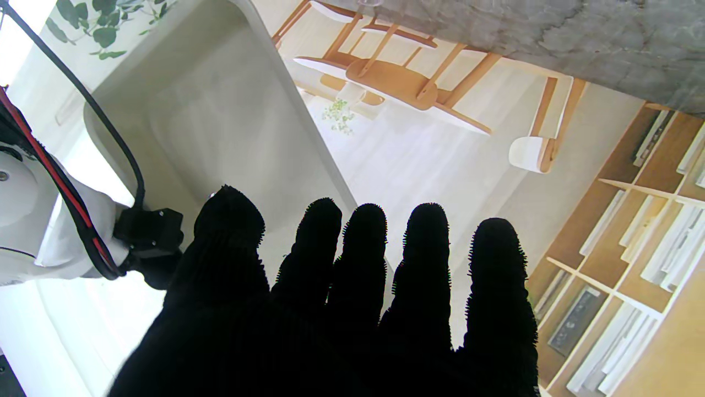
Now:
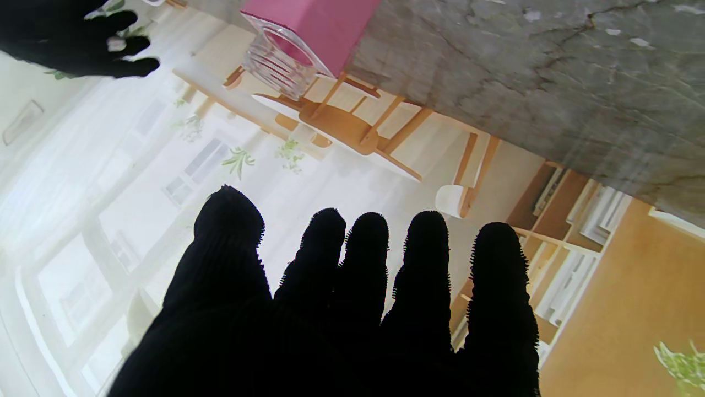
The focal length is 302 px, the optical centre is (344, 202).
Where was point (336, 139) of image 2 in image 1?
[389, 95]
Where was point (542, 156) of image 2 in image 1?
[642, 97]
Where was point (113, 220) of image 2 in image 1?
hidden
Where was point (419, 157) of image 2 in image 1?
[488, 107]
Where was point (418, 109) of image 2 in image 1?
[483, 56]
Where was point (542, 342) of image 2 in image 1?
[652, 310]
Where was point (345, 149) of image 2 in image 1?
[400, 105]
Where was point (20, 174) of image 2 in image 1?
[72, 153]
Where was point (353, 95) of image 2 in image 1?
[406, 47]
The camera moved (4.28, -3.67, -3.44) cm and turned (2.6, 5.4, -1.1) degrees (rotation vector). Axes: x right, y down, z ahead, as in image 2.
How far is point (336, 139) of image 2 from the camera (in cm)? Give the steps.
Match in image 1: (389, 95)
Lens distortion: small
Without the rotation = (389, 95) rotated by (-2.6, -5.4, 1.1) degrees = (362, 112)
Disparity in y = 112 - 139 = -27 px
Pixels from centre = 112 - 202 = -90 px
Depth = (focal length × move down - pixels from centre × move ahead) / disparity = (302 × (-3.67) - (-90) × (-3.44)) / (-27) = (-1108.34 - 309.6) / (-27) = -1417.94 / (-27) = 52.5 cm
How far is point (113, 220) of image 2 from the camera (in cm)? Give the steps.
Match in image 1: hidden, so can't triangulate
Depth by eye ≈ 61.0 cm
